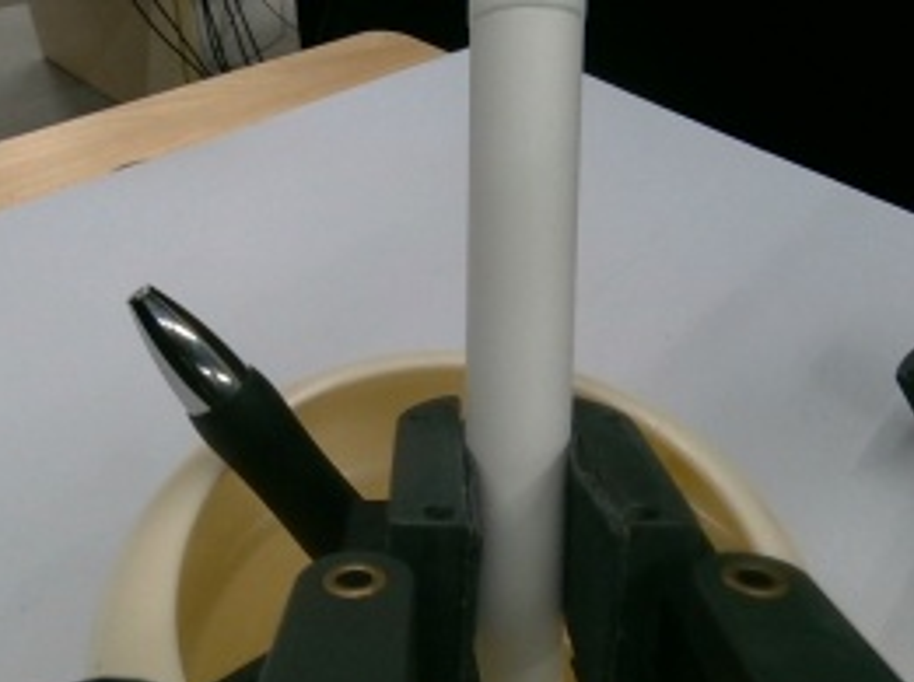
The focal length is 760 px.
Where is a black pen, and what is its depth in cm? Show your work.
Position in the image: (243, 421)
Edges: (212, 442), (272, 388)
Span in the image = √((272 - 212)² + (442 - 388)²) = 81 px
True span ≈ 1.0 cm
Depth = focal length × true span / span in the image = 760 × 1.0 / 81 = 9.4 cm
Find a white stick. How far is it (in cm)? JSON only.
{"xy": [537, 236], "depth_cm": 8.4}
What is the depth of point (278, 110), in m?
0.440
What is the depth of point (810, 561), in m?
0.227
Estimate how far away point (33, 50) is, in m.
1.769
